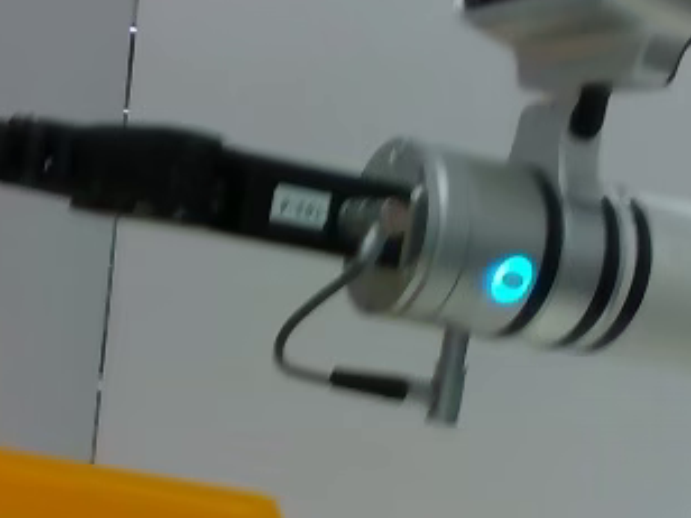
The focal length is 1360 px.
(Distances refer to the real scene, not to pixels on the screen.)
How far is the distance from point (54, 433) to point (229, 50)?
0.275m

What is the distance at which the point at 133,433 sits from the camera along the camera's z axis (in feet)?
2.989

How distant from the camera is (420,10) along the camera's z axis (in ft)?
2.842

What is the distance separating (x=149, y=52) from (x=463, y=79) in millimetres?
214

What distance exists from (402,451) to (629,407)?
0.141 meters

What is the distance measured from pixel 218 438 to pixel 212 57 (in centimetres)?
25.2

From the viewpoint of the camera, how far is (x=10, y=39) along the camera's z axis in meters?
0.786

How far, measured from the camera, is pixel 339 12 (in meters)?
0.881

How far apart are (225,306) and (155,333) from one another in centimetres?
5.3

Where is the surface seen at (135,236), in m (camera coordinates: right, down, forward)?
(-0.141, -0.015, 0.914)

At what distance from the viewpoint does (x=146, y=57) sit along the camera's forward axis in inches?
36.12

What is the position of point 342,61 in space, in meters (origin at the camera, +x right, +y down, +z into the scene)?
(-0.002, -0.126, 0.879)

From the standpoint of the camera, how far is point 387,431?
859 millimetres

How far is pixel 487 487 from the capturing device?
83.8cm

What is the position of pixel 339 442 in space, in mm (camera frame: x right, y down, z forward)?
(-3, 118, 868)

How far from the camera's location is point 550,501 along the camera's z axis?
0.827 meters

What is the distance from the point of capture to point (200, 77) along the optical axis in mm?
906

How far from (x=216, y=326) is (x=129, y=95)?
16.8cm
